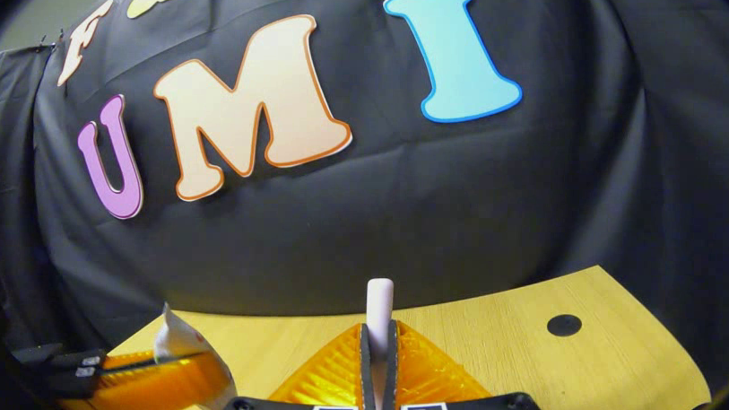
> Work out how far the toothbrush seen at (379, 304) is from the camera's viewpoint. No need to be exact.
The camera is 14 cm from the toothbrush seen at (379, 304).
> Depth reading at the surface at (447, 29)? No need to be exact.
Roughly 38 cm from the viewpoint.
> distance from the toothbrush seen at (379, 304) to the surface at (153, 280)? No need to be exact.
Roughly 73 cm in a straight line.
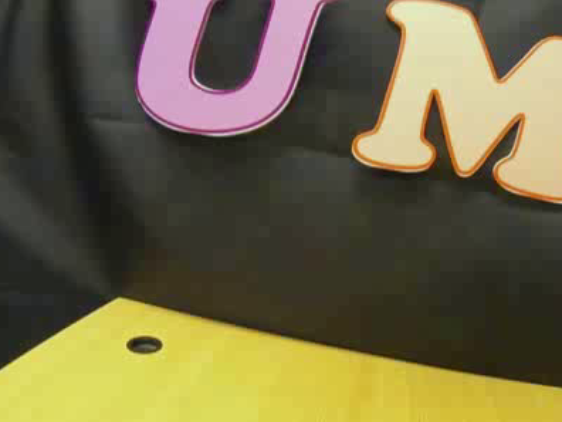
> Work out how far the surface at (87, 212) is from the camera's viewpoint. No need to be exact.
The camera is 67 cm from the surface at (87, 212).
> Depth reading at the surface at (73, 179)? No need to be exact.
Roughly 66 cm from the viewpoint.
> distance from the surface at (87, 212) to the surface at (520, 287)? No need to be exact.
Roughly 65 cm in a straight line.
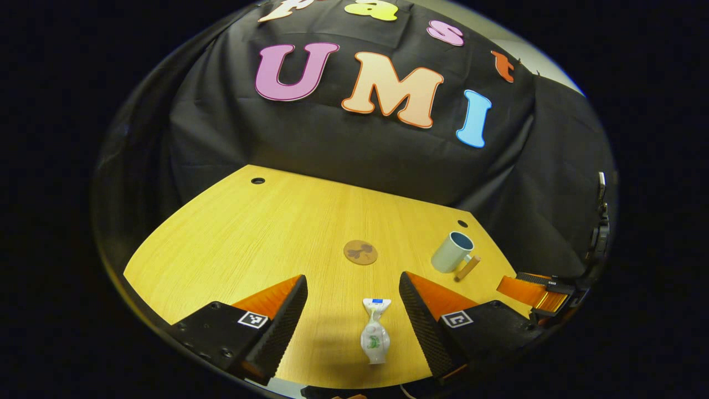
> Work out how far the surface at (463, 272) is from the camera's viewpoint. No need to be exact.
The camera is 29 cm from the surface at (463, 272).
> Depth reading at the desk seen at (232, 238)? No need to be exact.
Roughly 27 cm from the viewpoint.
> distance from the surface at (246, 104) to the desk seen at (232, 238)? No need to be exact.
Roughly 52 cm in a straight line.
